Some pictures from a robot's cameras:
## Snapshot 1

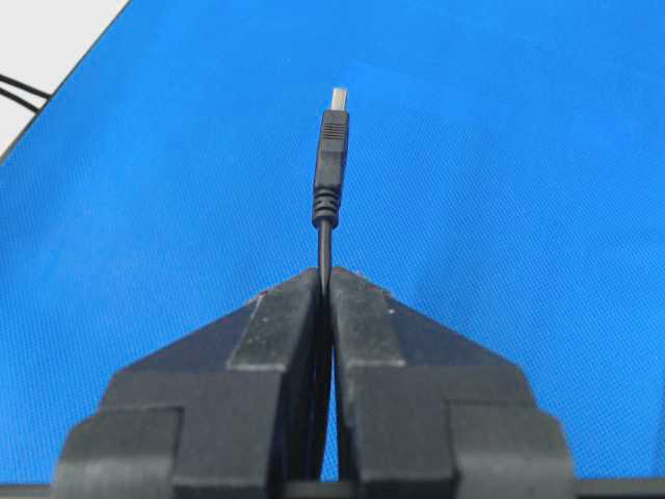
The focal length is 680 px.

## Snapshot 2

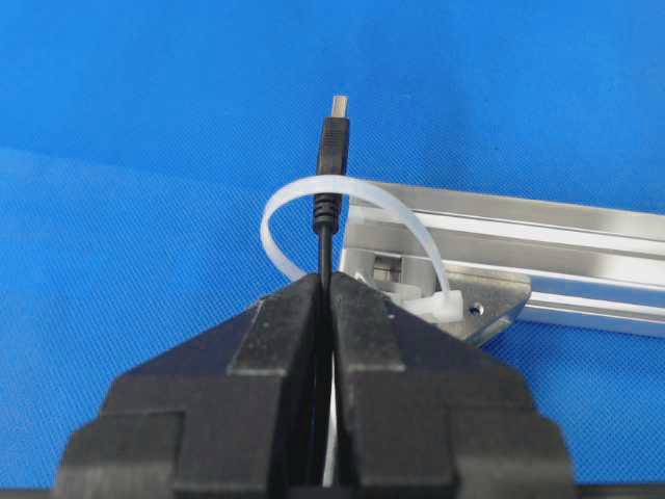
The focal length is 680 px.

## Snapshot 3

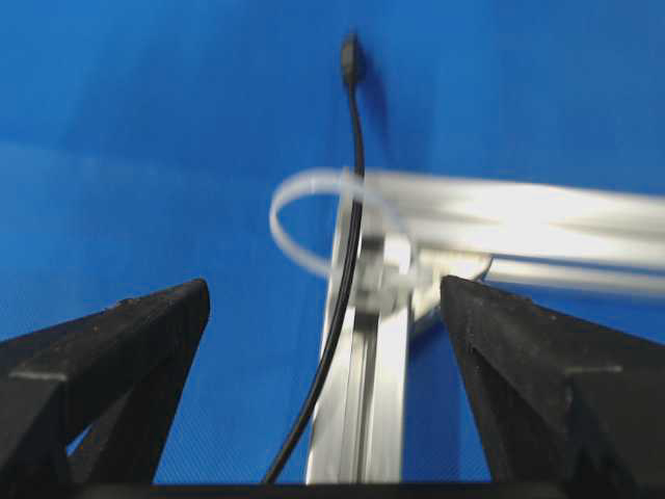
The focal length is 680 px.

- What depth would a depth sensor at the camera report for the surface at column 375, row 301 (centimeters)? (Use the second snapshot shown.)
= 12.9
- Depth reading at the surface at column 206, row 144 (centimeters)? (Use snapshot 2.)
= 26.1
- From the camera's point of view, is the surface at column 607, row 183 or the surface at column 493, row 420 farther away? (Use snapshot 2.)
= surface at column 607, row 183
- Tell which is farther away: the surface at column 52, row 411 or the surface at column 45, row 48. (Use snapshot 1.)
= surface at column 45, row 48
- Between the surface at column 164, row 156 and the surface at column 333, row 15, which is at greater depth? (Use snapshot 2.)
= surface at column 333, row 15
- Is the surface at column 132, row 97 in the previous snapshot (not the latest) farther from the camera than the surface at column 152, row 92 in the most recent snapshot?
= no
